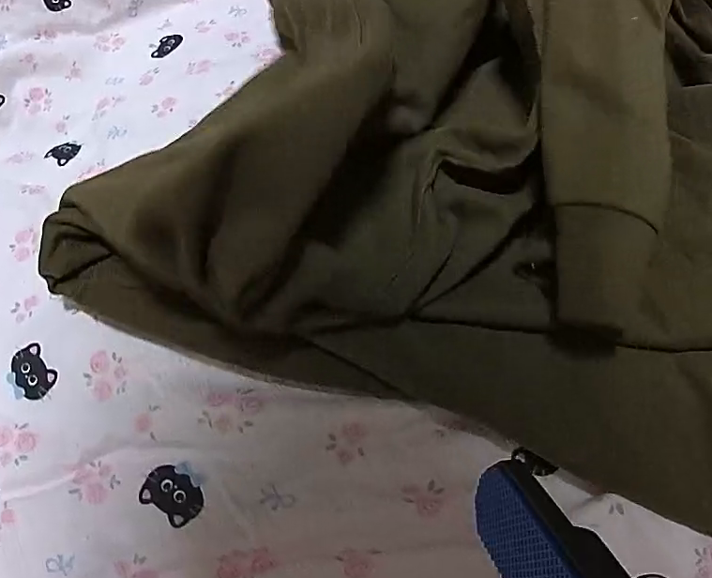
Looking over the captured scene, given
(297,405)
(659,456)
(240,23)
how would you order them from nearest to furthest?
1. (659,456)
2. (297,405)
3. (240,23)

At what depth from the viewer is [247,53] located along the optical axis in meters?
0.42

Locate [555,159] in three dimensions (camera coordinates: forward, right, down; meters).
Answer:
(0.263, 0.099, -0.061)

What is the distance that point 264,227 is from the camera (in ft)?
0.80

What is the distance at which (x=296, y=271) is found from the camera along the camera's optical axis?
0.842 feet

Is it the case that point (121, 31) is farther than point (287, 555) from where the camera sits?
Yes

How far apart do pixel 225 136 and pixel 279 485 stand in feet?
0.52

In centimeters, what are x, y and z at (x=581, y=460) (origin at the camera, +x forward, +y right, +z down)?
(23.4, 10.3, 7.3)

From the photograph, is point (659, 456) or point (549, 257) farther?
point (549, 257)

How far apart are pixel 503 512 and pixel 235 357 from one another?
19.8 centimetres

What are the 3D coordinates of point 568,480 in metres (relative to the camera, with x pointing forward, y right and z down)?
(0.239, 0.100, 0.084)

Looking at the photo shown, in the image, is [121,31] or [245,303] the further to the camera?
[121,31]

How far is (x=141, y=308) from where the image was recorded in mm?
289

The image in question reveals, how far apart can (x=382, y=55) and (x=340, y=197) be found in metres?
0.07

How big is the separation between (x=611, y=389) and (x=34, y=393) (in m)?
0.30

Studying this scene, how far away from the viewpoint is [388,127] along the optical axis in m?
0.28

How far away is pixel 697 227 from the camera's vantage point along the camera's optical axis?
27.1 centimetres

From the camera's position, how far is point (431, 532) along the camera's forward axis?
0.24 m

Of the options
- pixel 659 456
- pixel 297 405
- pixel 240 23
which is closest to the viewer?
pixel 659 456

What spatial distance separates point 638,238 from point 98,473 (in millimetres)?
288

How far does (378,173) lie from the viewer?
0.28 meters

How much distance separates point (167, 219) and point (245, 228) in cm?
3.5

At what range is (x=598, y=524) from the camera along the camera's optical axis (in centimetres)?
22.5
